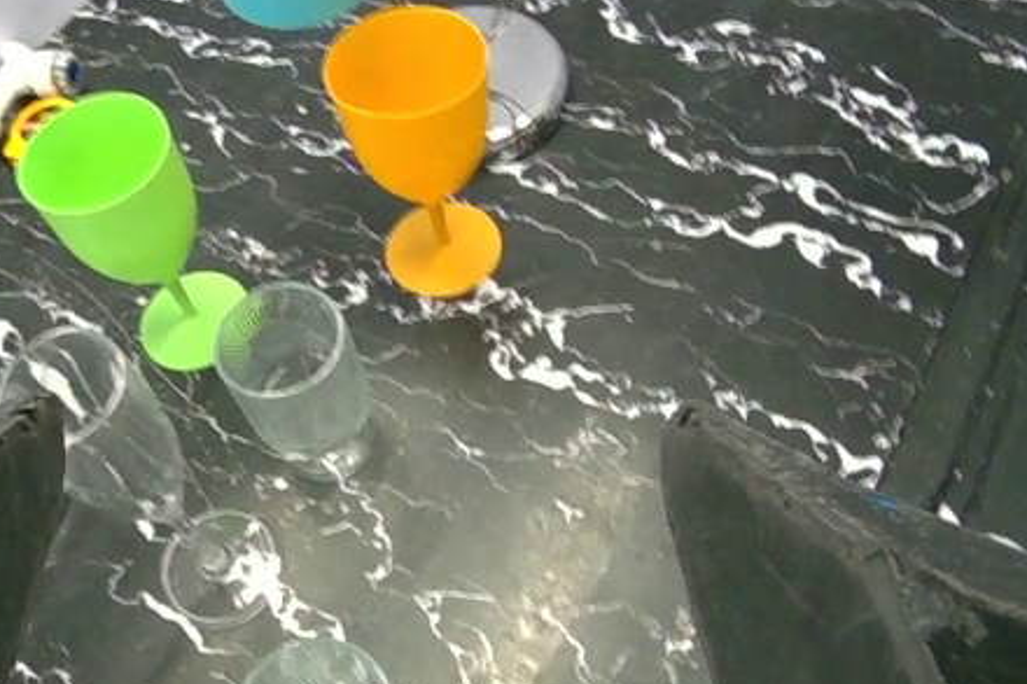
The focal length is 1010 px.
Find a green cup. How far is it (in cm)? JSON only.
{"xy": [148, 229], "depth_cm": 53.2}
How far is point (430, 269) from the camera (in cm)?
64.7
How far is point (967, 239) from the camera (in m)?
0.59
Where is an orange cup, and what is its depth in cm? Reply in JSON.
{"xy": [409, 54], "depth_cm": 55.1}
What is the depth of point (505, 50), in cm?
72.3
